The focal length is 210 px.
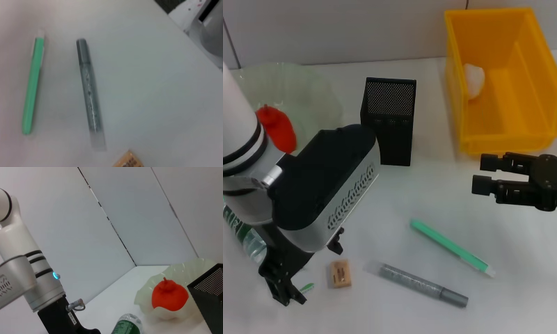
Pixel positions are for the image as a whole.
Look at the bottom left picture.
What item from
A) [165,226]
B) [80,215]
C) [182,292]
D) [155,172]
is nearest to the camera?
[182,292]

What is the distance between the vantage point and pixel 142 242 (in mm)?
855

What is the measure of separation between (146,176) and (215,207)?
227 mm

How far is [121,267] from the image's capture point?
994 millimetres

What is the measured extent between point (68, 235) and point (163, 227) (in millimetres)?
409

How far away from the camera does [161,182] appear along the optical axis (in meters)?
0.60

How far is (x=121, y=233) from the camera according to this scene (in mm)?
954

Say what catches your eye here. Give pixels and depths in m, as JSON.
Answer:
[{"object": "bottle", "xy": [127, 327], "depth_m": 0.442}, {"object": "pale green fruit plate", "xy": [146, 297], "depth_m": 0.567}, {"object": "black pen holder", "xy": [209, 303], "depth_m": 0.308}, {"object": "orange", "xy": [169, 296], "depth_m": 0.477}]

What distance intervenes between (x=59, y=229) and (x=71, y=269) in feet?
0.58

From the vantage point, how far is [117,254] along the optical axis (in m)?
0.99

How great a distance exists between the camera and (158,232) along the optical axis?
72.9 cm

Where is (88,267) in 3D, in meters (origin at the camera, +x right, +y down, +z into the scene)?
(-0.113, 0.074, 0.929)

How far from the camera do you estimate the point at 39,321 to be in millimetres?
838

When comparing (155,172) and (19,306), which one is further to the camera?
(19,306)

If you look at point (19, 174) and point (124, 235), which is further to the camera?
point (124, 235)

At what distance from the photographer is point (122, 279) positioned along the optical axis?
94.9 centimetres

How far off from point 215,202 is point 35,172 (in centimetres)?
68.4

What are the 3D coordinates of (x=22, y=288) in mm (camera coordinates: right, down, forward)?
(-137, 56, 319)
